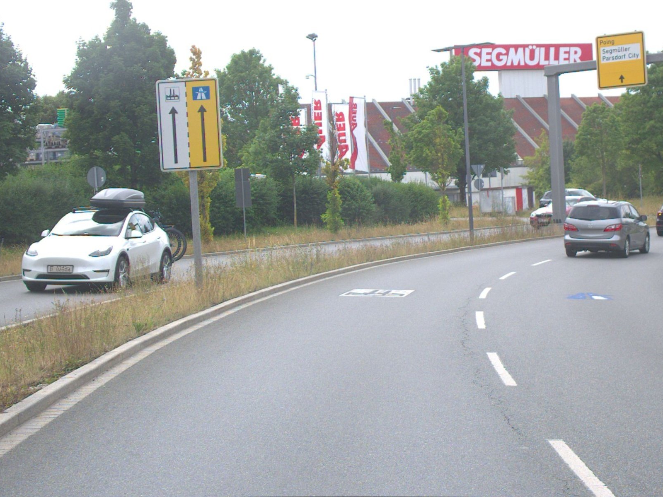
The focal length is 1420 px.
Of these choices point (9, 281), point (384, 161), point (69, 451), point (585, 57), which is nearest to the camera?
point (69, 451)

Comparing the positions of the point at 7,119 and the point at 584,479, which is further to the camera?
the point at 7,119

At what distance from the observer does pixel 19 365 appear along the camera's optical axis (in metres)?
13.4

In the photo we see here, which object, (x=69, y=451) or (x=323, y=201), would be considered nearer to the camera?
(x=69, y=451)

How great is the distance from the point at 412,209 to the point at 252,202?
14092 mm

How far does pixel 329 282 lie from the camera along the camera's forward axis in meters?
27.9

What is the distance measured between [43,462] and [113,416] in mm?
1918

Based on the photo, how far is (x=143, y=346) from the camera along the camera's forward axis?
48.6 feet

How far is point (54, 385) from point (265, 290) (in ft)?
40.1

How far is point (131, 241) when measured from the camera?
92.7 feet

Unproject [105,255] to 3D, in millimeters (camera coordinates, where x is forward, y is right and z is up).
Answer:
(27615, -4399, -129)

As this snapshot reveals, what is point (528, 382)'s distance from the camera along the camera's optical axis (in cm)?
1300

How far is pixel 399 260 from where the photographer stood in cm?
3681

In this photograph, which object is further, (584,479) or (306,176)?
(306,176)

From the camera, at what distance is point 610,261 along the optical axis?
37.3 m

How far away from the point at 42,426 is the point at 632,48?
47.3 meters

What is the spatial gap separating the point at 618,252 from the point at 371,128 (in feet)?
124

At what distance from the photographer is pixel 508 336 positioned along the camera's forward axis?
57.5ft

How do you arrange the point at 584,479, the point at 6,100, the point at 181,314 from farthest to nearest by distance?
the point at 6,100
the point at 181,314
the point at 584,479

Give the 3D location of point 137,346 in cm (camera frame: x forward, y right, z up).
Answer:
(1492, -204, -102)

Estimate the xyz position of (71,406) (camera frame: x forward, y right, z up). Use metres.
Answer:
(10.99, -2.01, -1.22)

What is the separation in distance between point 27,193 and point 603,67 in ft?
73.8

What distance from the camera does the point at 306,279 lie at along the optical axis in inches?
1091
